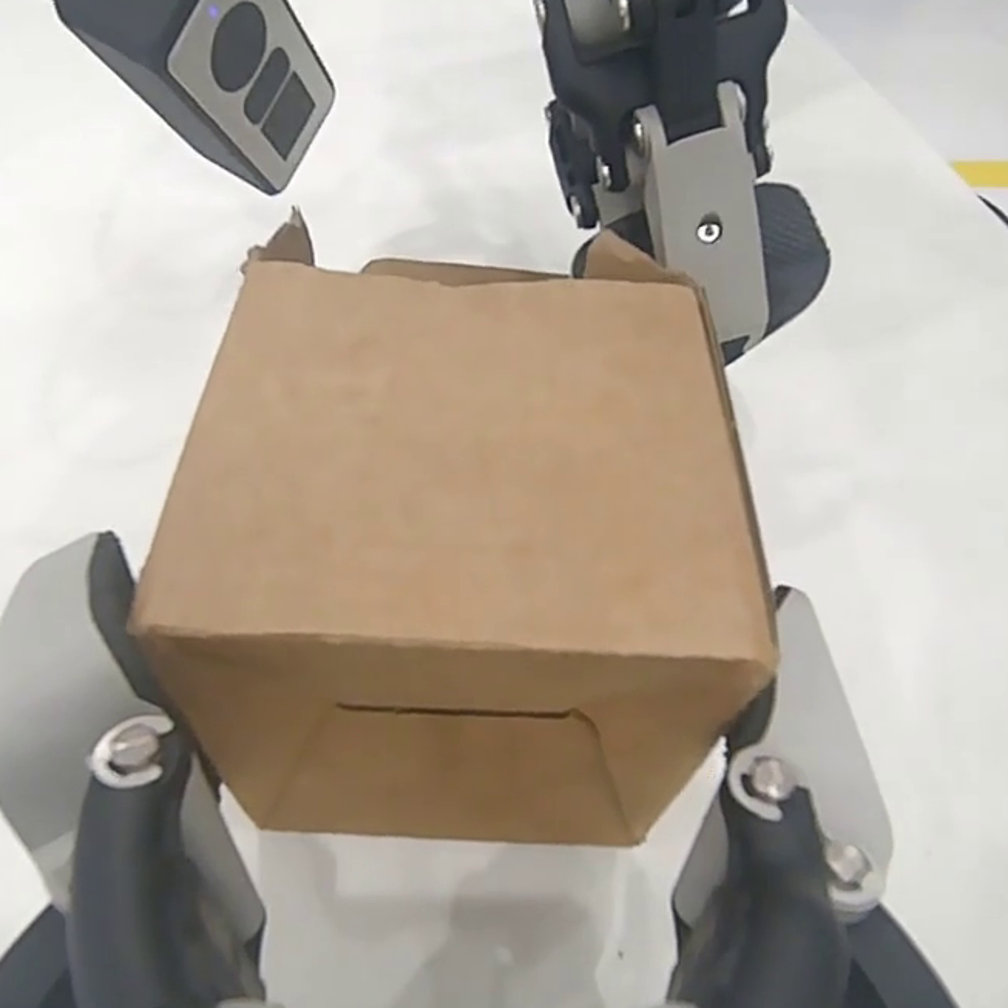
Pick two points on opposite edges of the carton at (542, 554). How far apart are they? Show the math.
Physical span ≈ 8.2 cm
Opposite edges: (152, 539), (765, 564)
Span in the image = √((765 - 152)² + (564 - 539)²) = 614 px
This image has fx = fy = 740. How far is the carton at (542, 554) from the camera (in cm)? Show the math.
Depth = focal length · physical span / span in the image = 740 · 8.2 / 614 = 9.9 cm
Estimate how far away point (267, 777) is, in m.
0.126
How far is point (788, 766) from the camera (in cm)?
8.9
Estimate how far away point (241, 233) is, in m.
0.278
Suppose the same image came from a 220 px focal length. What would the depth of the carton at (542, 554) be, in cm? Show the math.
Depth = focal length · physical span / span in the image = 220 · 8.2 / 614 = 2.9 cm
